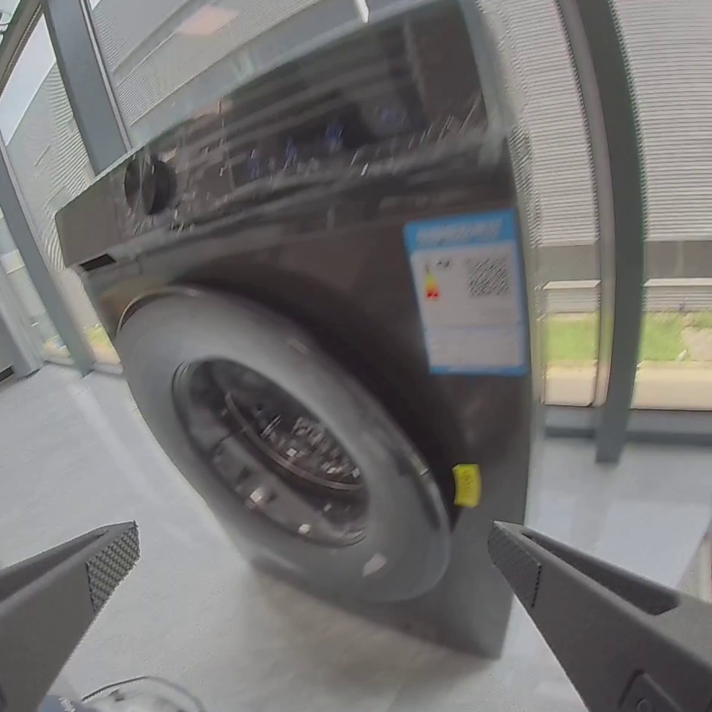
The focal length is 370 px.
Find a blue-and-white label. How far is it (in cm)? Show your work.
Pixel: (464, 259)
Endpoints: (417, 302), (524, 290)
Span in the image = √((524 − 417)² + (302 − 290)²) = 108 px
Actual span ≈ 6.8 cm
Distance = focal length × actual span ÷ span in the image = 370 × 6.8 ÷ 108 = 23.3 cm
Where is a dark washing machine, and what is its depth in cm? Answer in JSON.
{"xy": [305, 267], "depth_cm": 27.8}
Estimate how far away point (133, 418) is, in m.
1.687
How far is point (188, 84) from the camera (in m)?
1.006
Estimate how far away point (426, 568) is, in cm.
31.3
